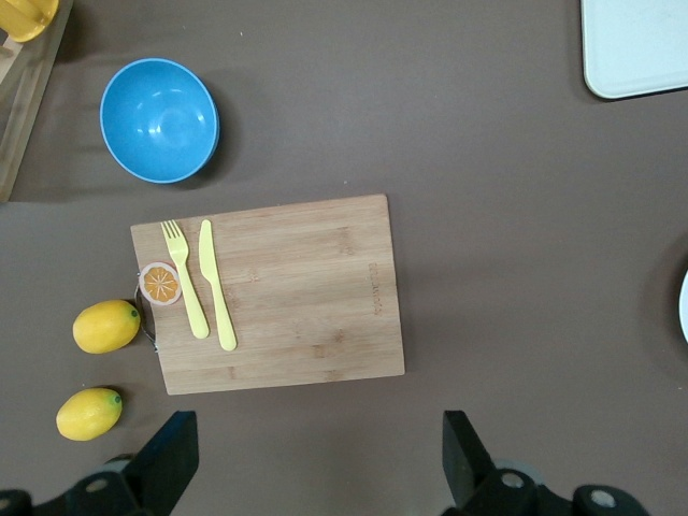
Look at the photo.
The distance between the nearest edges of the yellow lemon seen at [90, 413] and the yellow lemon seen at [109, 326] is 67 mm.
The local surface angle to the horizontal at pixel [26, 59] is 83°.
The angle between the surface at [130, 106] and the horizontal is 49°.
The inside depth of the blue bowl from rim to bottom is 43 mm.
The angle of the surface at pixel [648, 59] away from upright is 89°.
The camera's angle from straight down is 11°.
